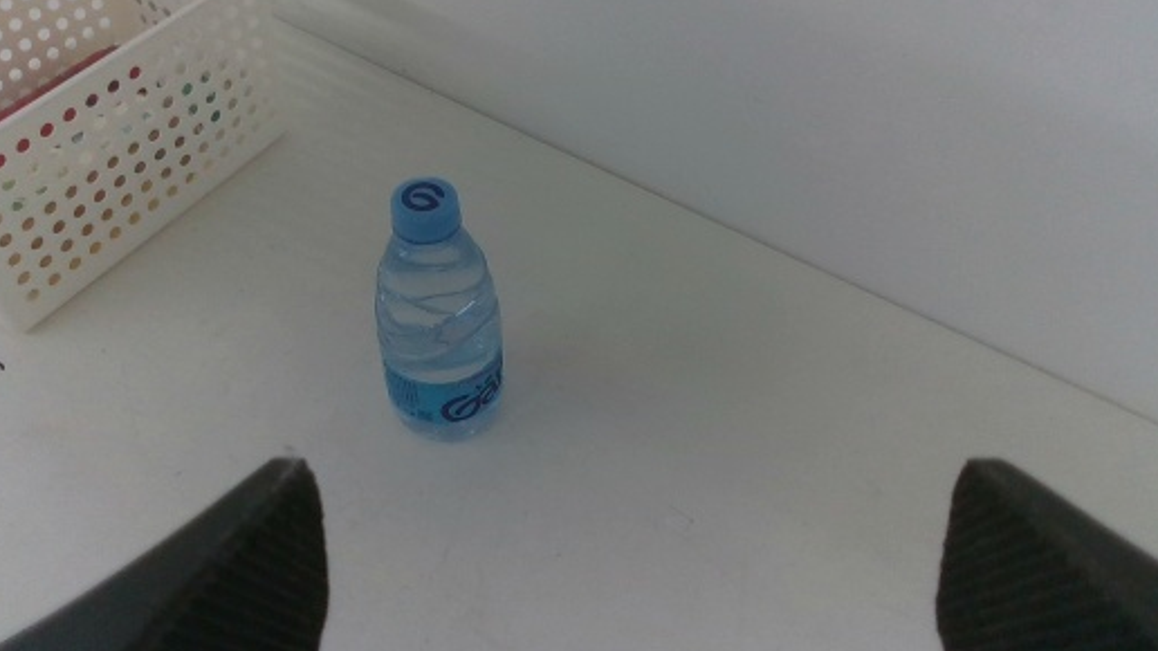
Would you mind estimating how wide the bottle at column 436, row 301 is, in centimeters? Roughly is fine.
6 centimeters
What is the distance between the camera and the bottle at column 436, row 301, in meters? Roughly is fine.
0.49 meters
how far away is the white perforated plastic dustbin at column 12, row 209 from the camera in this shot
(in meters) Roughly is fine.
0.54 meters
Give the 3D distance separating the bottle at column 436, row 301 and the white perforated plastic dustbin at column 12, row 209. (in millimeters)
244 millimeters
